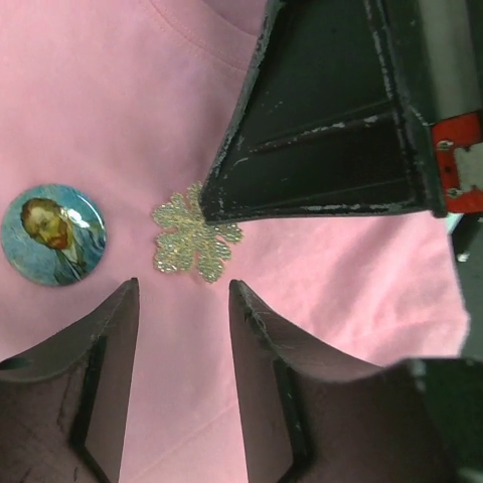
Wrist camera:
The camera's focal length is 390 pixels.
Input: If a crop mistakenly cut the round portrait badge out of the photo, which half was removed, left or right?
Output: left
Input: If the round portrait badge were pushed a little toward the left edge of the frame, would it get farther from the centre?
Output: yes
